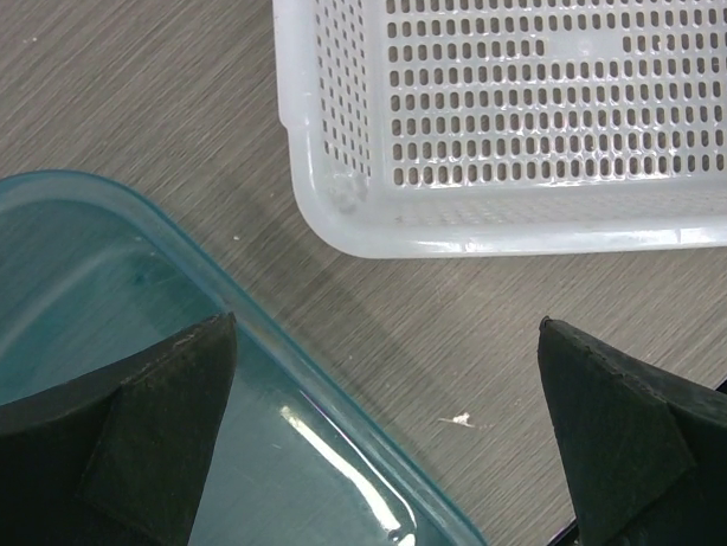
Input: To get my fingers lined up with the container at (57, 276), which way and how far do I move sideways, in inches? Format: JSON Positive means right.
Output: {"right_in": -8.5}
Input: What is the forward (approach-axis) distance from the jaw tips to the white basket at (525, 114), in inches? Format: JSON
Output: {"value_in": 8.1}
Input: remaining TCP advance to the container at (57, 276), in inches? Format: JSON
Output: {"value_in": 4.9}
